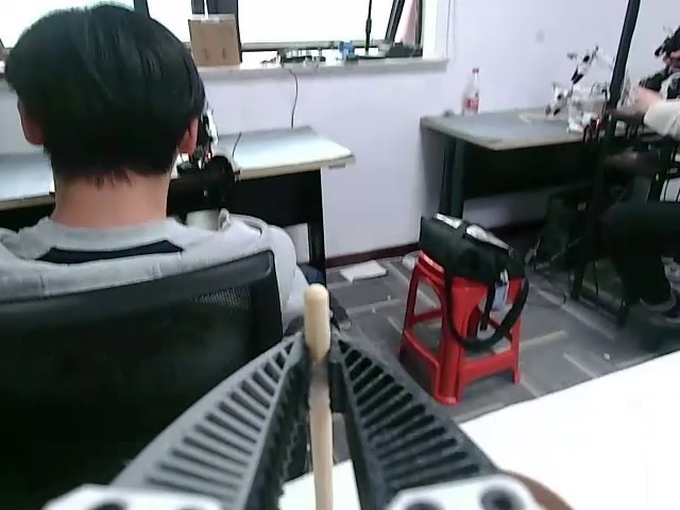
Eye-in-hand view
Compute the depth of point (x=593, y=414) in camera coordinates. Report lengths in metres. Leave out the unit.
0.53

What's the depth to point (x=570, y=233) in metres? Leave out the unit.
2.23

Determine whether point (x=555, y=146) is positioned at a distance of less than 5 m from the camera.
yes

